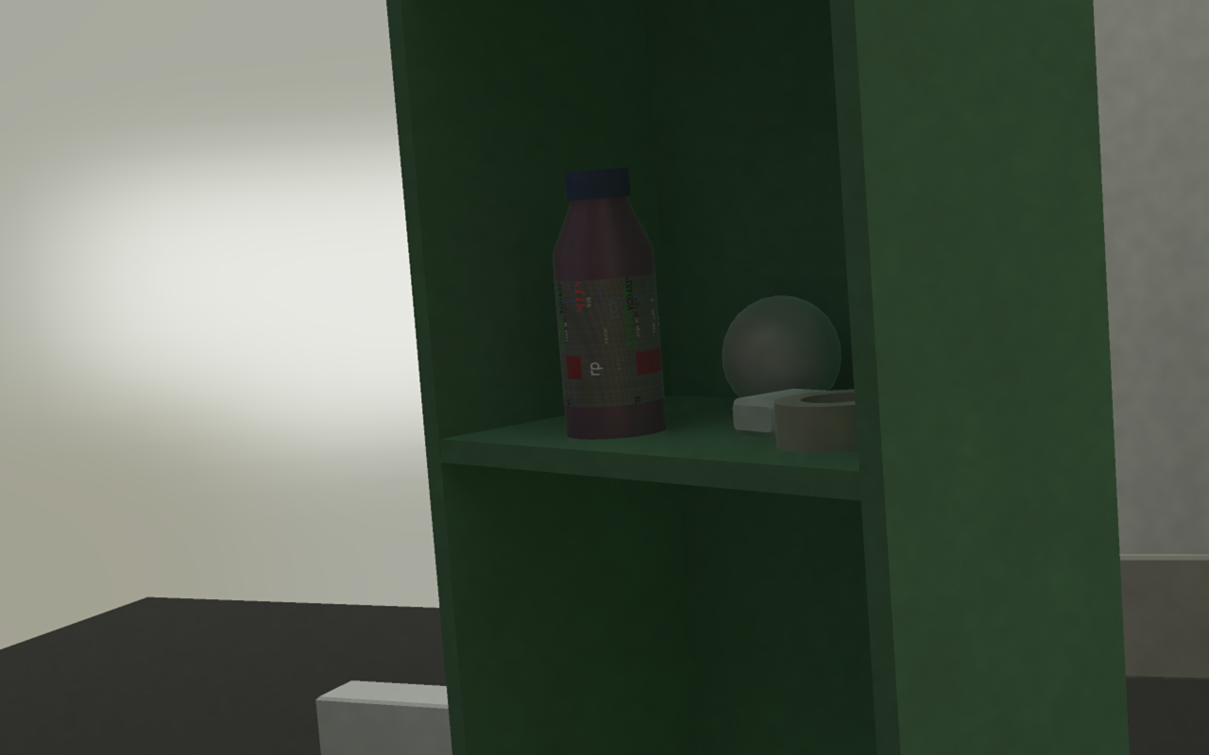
How far is the bottle near x=607, y=312 located from the surface at x=1127, y=411? No need to be exact.
=> 471 centimeters
What's the camera's distance to the ball near x=780, y=347? No need to be exact.
=> 83 centimeters
How far away does the bottle near x=607, y=312 sit from the point where this was shot? No need to be exact.
=> 82 centimeters
Guess how far the surface at x=710, y=105 is from the lens. No need to be exact.
=> 93 centimeters
